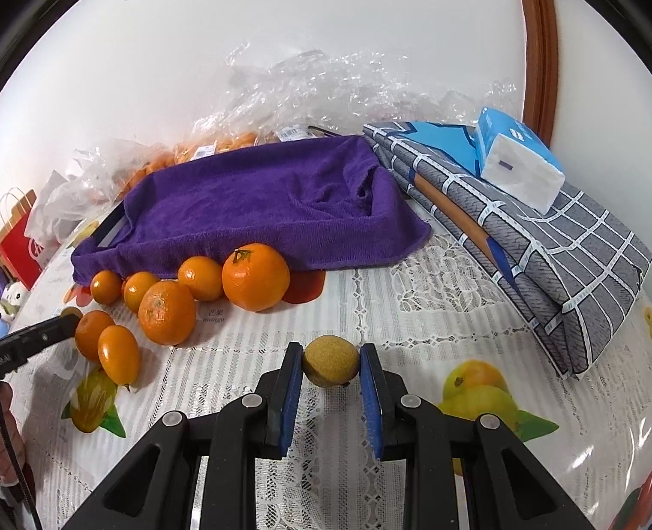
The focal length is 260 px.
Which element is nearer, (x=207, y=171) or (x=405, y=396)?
(x=405, y=396)

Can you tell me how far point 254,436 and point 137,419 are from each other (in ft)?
0.376

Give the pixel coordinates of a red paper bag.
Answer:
(21, 245)

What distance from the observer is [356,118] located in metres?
0.369

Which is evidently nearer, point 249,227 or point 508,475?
point 508,475

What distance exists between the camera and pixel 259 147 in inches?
12.73

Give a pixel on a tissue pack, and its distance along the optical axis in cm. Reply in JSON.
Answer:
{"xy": [519, 163], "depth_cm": 18.7}

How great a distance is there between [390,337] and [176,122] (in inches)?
22.35

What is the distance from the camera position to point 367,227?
16.2 centimetres

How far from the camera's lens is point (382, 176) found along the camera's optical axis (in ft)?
0.681

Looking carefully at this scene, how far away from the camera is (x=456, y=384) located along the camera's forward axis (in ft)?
0.375

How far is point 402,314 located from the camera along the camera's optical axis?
5.97 inches

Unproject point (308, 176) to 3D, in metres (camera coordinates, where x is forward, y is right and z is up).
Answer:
(0.297, -0.020, 0.104)

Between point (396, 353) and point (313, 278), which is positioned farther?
point (313, 278)

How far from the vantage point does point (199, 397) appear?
122 mm

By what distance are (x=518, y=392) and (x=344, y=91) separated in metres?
0.463

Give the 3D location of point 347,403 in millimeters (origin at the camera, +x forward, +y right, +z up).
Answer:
(116, 10, -67)

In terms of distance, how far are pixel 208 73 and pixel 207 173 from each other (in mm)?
251

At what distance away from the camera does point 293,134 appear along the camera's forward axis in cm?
36.0
